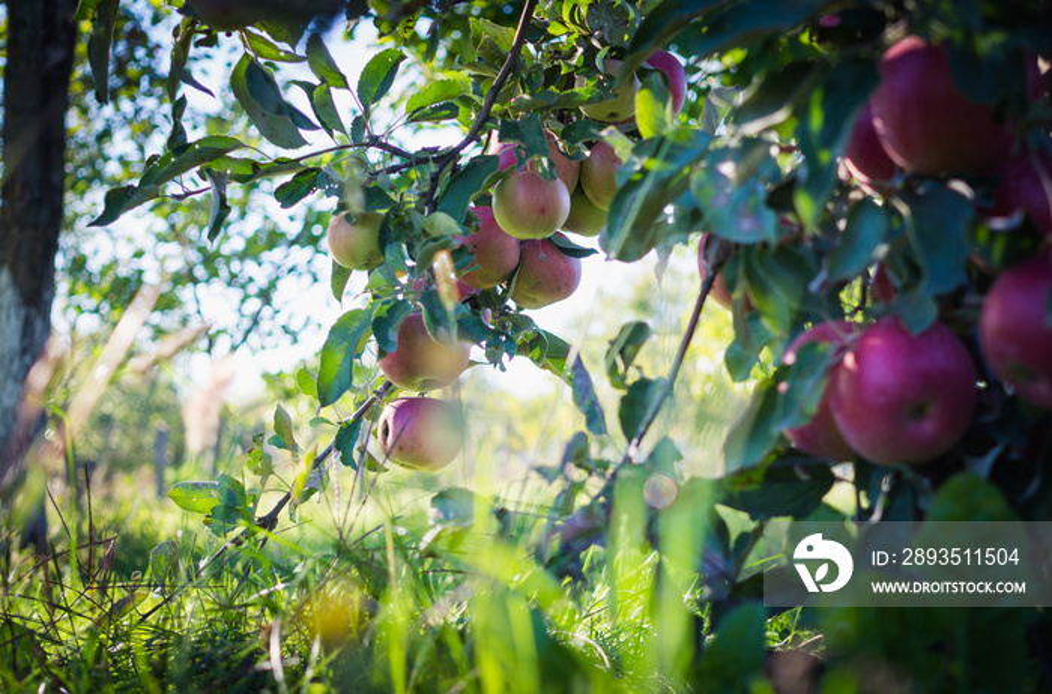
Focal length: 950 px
### Of the ripe red apple located at 934,114 and the green leaf located at 779,488, which has the smaller depth?
The ripe red apple

### I want to know how far the ripe red apple located at 934,114 is from the green leaf located at 779,488.
23.0 cm

### Need to know how long the ripe red apple located at 934,114 is before moving on.
7.4 cm

